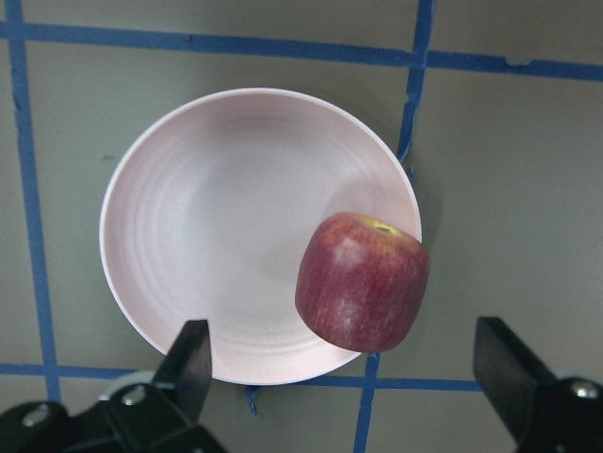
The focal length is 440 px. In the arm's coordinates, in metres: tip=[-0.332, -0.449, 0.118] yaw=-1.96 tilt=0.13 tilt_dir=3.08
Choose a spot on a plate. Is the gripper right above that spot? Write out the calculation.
Plate: pixel (219, 197)
Spot straight below the gripper: (326, 242)
Offset right in the image ~ -0.068 m
Offset up in the image ~ 0.014 m
Image right, in the arm's axes = (cos(yaw), sin(yaw)) = (cos(-1.96), sin(-1.96)) = (-0.379, -0.925)
Image up, in the arm's axes = (-sin(yaw), cos(yaw)) = (0.925, -0.379)
Move = offset right * image right + offset up * image up = -0.068 * (-0.379, -0.925) + 0.014 * (0.925, -0.379) = (0.039, 0.058) m
New position = tip + move = (-0.332, -0.449) + (0.039, 0.058) = (-0.293, -0.391) m
Distance to move = sqrt(0.039**2 + 0.058**2) = 0.070 m
Lined up (within 0.02 m)? 0.070 >= 0.02, so no
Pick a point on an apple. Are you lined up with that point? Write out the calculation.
Apple: pixel (363, 274)
Spot straight below the gripper: (326, 242)
Offset right in the image ~ 0.018 m
Offset up in the image ~ -0.011 m
Image right, in the arm's axes = (cos(yaw), sin(yaw)) = (cos(-1.96), sin(-1.96)) = (-0.379, -0.925)
Image up, in the arm's axes = (-sin(yaw), cos(yaw)) = (0.925, -0.379)
Move = offset right * image right + offset up * image up = 0.018 * (-0.379, -0.925) + (-0.011) * (0.925, -0.379) = (-0.017, -0.012) m
New position = tip + move = (-0.332, -0.449) + (-0.017, -0.012) = (-0.349, -0.461) m
Distance to move = sqrt((-0.017)**2 + (-0.012)**2) = 0.021 m
Lined up (within 0.02 m)? 0.021 >= 0.02, so no
